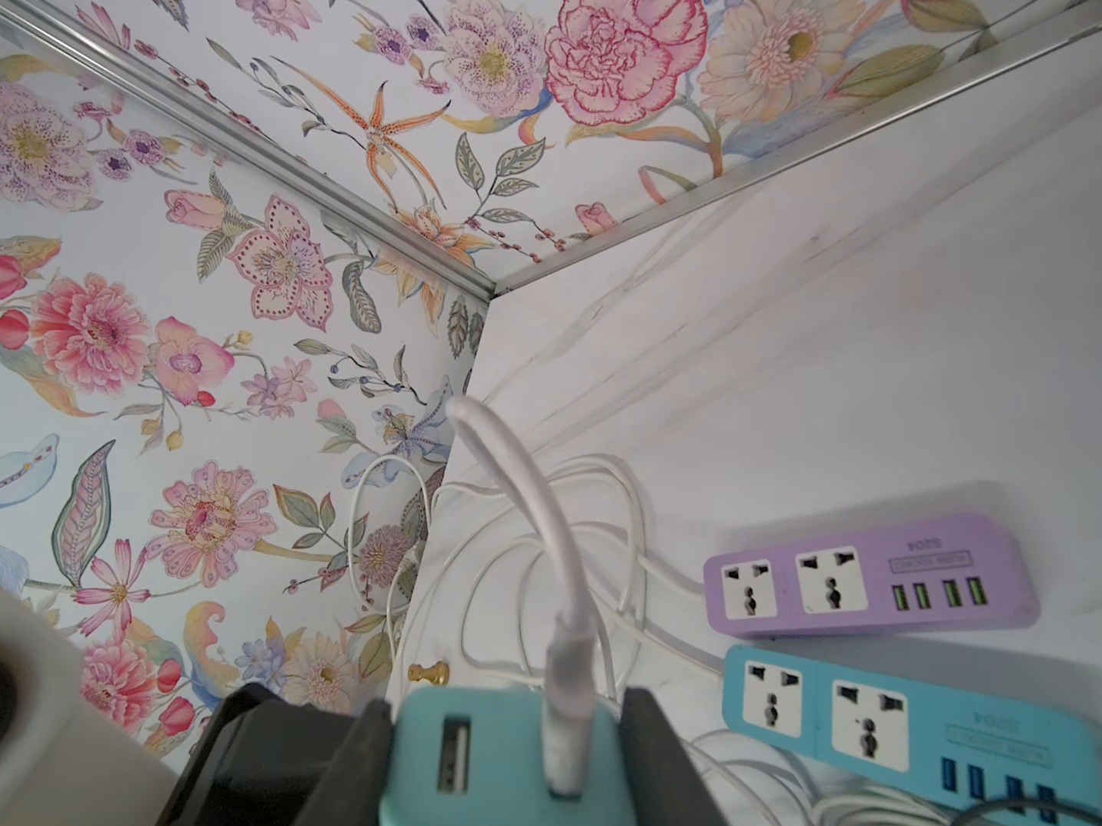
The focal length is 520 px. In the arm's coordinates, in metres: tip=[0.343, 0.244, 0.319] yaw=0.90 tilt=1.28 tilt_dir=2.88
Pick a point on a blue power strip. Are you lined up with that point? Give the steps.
Blue power strip: at (907, 743)
Going straight down, the gripper lands at: (982, 797)
Error right in the picture ≈ -0.020 m
Error up in the picture ≈ 0.022 m
Picture right, in the arm's axes = (cos(yaw), sin(yaw)) = (cos(0.90), sin(0.90)) = (0.622, 0.783)
Picture up, in the arm's axes = (-sin(yaw), cos(yaw)) = (-0.783, 0.622)
Move = error right × picture right + error up × picture up = -0.020 × (0.622, 0.783) + 0.022 × (-0.783, 0.622) = (-0.030, -0.002) m
Target = tip + move = (0.343, 0.244) + (-0.030, -0.002) = (0.313, 0.242) m
Distance to move = √((-0.030)² + (-0.002)²) = 0.030 m
Lined up (within 0.02 m)? 0.030 ≥ 0.02, so no
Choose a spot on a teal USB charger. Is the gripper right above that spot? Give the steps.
Teal USB charger: at (502, 807)
Going straight down, the gripper lands at: (982, 797)
Error right in the picture ≈ 0.014 m (measured parallel to the ground, though from here the point appears left of the landing spot)
Error up in the picture ≈ -0.010 m
Picture right, in the arm's axes = (cos(yaw), sin(yaw)) = (cos(0.90), sin(0.90)) = (0.622, 0.783)
Picture up, in the arm's axes = (-sin(yaw), cos(yaw)) = (-0.783, 0.622)
Move = error right × picture right + error up × picture up = 0.014 × (0.622, 0.783) + (-0.010) × (-0.783, 0.622) = (0.017, 0.005) m
Target = tip + move = (0.343, 0.244) + (0.017, 0.005) = (0.360, 0.249) m
Distance to move = √(0.017² + 0.005²) = 0.018 m
Lined up (within 0.02 m)? 0.018 < 0.02, so yes
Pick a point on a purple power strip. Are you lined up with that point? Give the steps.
Purple power strip: at (869, 577)
Going straight down, the gripper lands at: (982, 797)
Error right in the picture ≈ -0.008 m
Error up in the picture ≈ 0.097 m
Picture right, in the arm's axes = (cos(yaw), sin(yaw)) = (cos(0.90), sin(0.90)) = (0.622, 0.783)
Picture up, in the arm's axes = (-sin(yaw), cos(yaw)) = (-0.783, 0.622)
Move = error right × picture right + error up × picture up = -0.008 × (0.622, 0.783) + 0.097 × (-0.783, 0.622) = (-0.081, 0.054) m
Target = tip + move = (0.343, 0.244) + (-0.081, 0.054) = (0.262, 0.298) m
Distance to move = √((-0.081)² + 0.054²) = 0.097 m
Lined up (within 0.02 m)? 0.097 ≥ 0.02, so no
